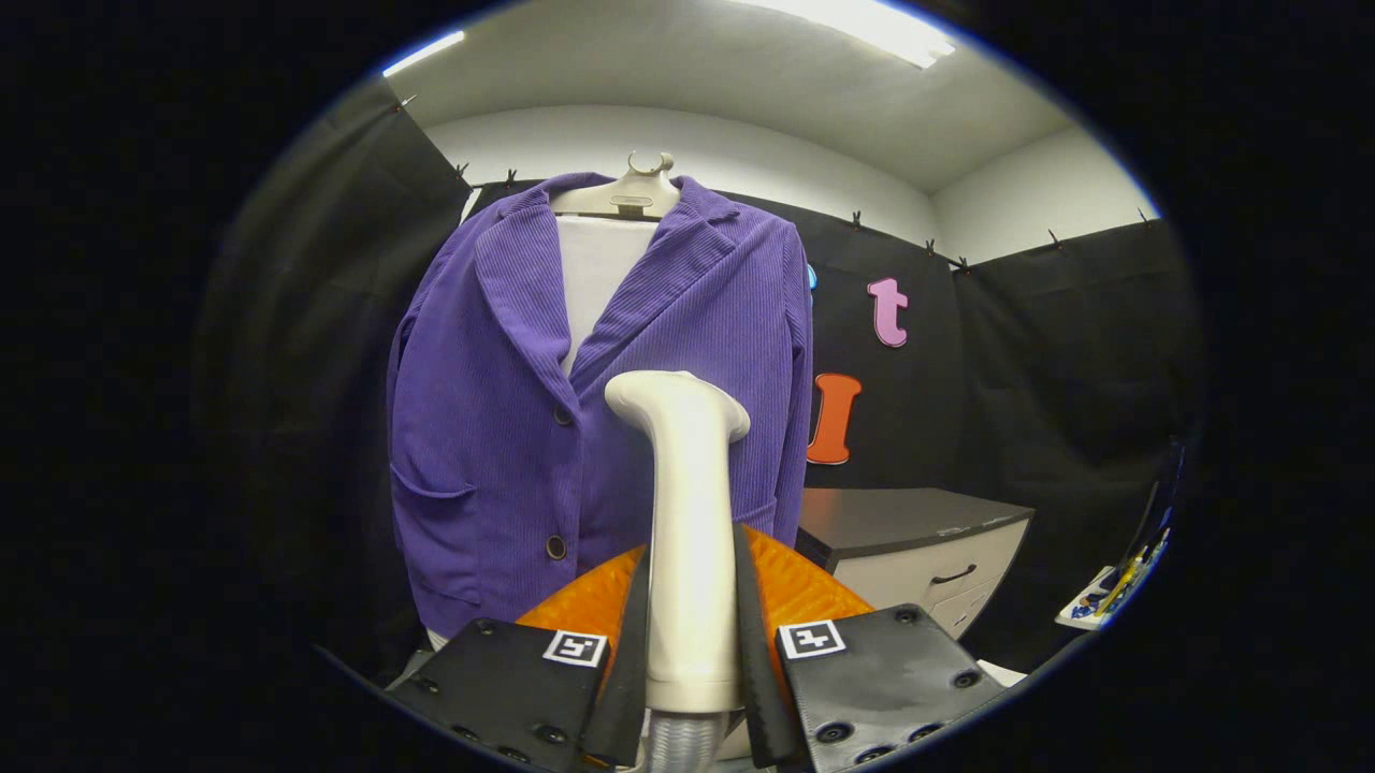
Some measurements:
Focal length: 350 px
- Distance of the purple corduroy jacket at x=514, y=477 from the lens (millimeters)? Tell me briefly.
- Estimated at 266 mm.
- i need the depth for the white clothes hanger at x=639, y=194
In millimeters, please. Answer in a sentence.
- It's roughly 353 mm from the lens.
